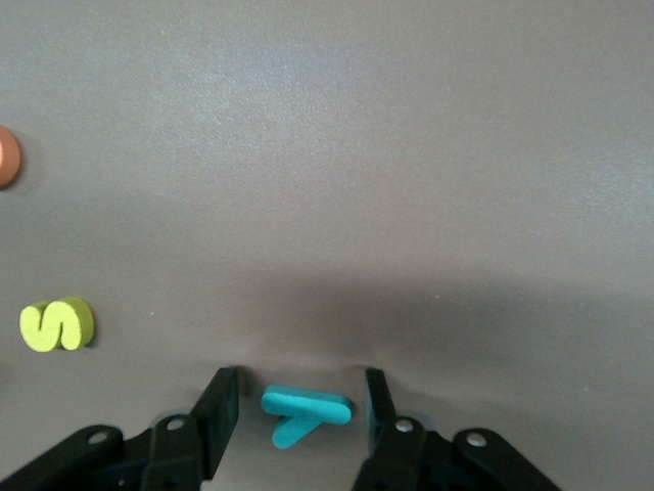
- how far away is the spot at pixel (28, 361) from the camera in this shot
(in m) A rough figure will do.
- 0.16 m
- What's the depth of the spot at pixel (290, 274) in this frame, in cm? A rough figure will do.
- 15 cm
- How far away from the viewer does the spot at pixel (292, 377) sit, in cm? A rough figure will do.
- 16 cm
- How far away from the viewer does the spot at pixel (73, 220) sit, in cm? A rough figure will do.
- 16 cm
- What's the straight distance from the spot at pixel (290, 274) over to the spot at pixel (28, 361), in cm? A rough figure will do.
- 12 cm
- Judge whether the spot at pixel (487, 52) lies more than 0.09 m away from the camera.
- Yes
